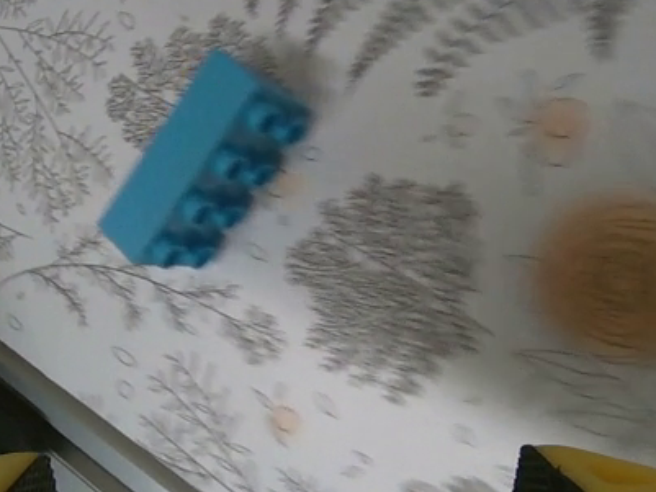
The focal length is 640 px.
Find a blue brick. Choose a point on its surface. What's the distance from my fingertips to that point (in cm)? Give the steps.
Where the fingertips would meet: pixel (286, 479), depth: about 9.3 cm
Blue brick: pixel (220, 143), depth: about 17.2 cm
Ahead = object depth - fingertip depth = 17.2 - 9.3 = 7.9 cm
Right of the fingertips: about -1.7 cm
Down from the fingertips: about -6.1 cm
Distance = sqrt(ahead^2 + right^2 + down^2) = sqrt(7.9^2 + (-1.7)^2 + (-6.1)^2) = 10.1 cm
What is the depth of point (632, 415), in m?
0.15
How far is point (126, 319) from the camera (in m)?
0.22
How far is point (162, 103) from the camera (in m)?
0.22
